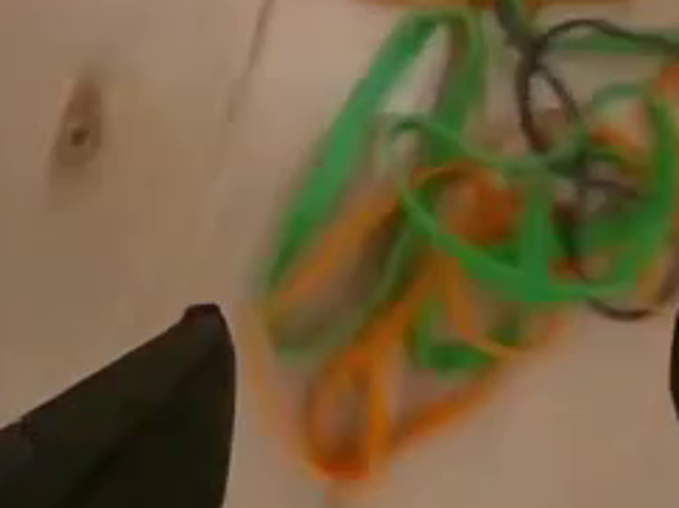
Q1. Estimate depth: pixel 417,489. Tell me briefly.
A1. The distance between the lens and pixel 417,489 is 20.3cm.

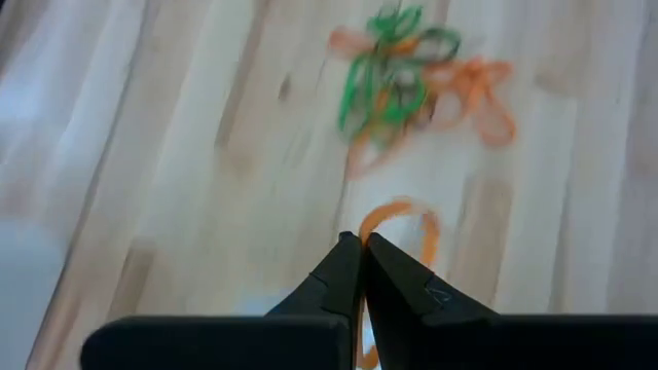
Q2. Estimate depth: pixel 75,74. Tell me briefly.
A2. The distance between the lens and pixel 75,74 is 29.8cm.

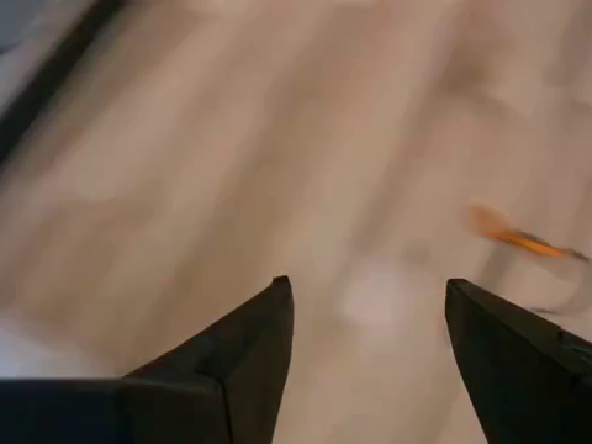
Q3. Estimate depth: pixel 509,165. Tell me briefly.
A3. The distance between the lens and pixel 509,165 is 31.9cm.

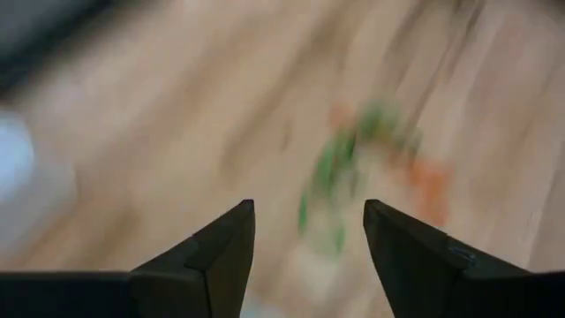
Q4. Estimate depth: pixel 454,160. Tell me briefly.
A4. The distance between the lens and pixel 454,160 is 35.8cm.

